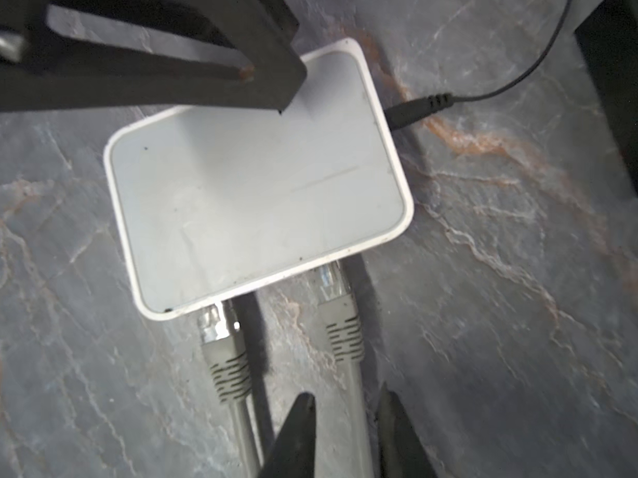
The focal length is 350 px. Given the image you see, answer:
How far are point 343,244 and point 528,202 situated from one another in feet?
0.244

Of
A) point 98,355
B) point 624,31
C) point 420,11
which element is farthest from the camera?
point 98,355

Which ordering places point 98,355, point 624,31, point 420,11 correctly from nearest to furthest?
point 624,31 < point 420,11 < point 98,355

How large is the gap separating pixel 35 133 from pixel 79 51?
11.0 cm

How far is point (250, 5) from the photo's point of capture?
83 mm

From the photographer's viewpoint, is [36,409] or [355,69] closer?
[355,69]

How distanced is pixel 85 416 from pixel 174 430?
0.129 feet

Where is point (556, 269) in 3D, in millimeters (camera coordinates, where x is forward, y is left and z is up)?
(126, -90, -10)

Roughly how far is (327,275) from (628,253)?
112 millimetres

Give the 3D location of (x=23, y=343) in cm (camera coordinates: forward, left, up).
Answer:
(16.6, 12.7, -4.1)

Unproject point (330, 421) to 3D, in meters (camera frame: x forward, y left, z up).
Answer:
(0.140, -0.005, -0.065)

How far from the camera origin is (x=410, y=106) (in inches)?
5.00

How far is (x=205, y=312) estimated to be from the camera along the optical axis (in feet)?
0.429

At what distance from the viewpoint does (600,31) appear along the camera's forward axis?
0.114 meters

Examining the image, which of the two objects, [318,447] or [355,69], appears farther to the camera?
[318,447]

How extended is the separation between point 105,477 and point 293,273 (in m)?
0.116

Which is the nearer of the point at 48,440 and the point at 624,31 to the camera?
the point at 624,31

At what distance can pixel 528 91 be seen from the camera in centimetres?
13.0

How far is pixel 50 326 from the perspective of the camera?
0.164 meters

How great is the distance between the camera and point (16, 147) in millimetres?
171

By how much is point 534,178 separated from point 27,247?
0.714 feet

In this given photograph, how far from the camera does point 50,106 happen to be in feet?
0.280

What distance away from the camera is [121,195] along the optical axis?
0.441ft
